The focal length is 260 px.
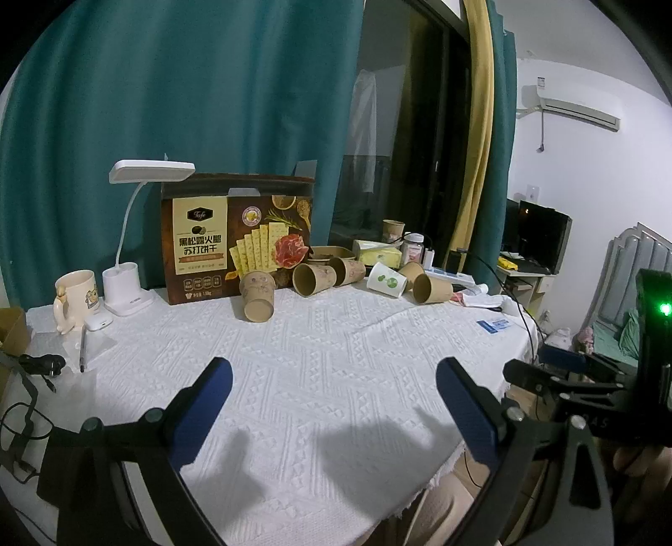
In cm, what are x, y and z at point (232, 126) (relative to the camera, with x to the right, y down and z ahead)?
(-23.1, -36.6, 47.5)

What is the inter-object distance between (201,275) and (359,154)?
1117 mm

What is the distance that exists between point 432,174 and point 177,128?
3.811ft

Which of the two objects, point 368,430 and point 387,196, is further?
point 387,196

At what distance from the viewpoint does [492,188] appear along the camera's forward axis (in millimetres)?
1000

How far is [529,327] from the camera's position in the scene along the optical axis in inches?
20.78

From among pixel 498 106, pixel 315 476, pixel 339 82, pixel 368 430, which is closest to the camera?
pixel 315 476

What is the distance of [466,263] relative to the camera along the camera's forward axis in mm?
1184

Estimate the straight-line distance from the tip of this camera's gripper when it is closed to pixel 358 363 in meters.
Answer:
0.27

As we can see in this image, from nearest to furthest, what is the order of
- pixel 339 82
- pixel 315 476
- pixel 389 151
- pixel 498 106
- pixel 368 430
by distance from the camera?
pixel 315 476 → pixel 368 430 → pixel 339 82 → pixel 498 106 → pixel 389 151

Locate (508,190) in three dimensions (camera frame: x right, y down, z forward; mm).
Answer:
(1520, -827, 1744)

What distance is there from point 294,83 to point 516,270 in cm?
133.0

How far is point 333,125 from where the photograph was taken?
558 mm

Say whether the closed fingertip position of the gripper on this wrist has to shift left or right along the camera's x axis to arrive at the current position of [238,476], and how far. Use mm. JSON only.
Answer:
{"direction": "left", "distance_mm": 90}

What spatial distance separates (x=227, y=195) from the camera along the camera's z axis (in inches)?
17.40

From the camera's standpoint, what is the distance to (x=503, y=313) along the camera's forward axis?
1.915 ft

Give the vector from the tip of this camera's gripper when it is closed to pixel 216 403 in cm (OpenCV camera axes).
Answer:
(-4.9, 1.5, -3.8)

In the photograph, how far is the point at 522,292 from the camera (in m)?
1.34

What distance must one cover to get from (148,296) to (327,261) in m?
0.44

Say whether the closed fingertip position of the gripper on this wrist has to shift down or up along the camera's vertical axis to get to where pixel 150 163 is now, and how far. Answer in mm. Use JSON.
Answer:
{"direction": "up", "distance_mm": 208}

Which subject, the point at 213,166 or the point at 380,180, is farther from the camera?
the point at 380,180

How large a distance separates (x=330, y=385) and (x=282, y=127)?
1.933 ft

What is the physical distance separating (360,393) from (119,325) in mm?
435

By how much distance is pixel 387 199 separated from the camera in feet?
4.59

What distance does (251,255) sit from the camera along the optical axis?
0.52 metres

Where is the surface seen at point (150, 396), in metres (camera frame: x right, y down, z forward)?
(-0.230, 0.138, 0.243)

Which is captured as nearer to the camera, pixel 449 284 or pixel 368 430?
pixel 368 430
